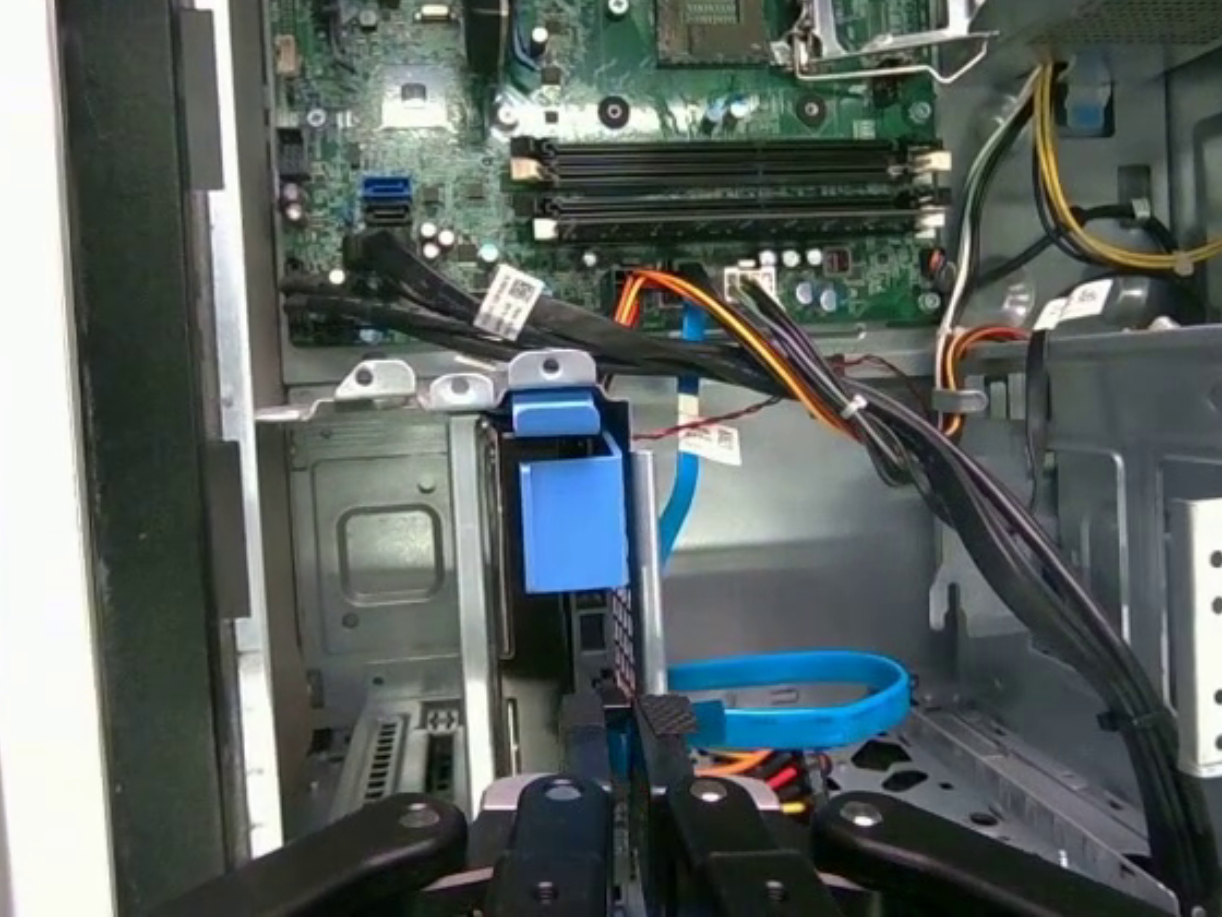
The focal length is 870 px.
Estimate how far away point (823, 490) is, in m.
0.346
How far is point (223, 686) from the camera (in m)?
0.153
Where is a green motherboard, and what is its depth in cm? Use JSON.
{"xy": [629, 70], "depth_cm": 31.6}
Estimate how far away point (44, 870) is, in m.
0.148
